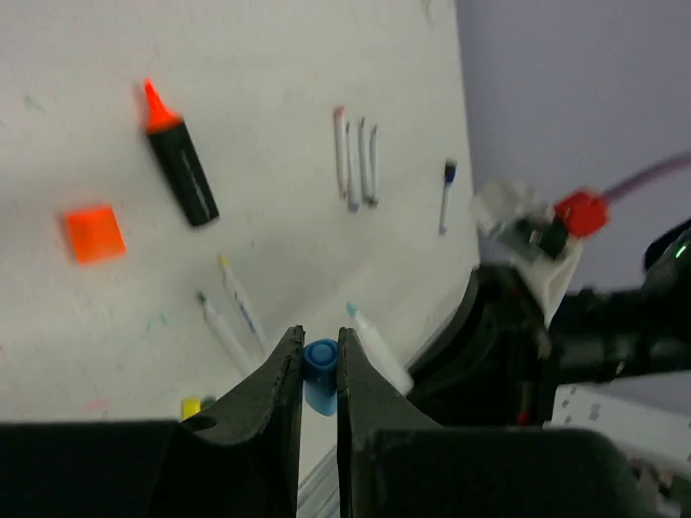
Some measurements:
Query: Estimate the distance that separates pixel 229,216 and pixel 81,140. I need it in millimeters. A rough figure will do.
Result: 114
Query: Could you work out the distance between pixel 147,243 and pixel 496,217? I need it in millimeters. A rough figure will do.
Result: 226
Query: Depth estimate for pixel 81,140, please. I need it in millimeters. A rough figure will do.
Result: 249
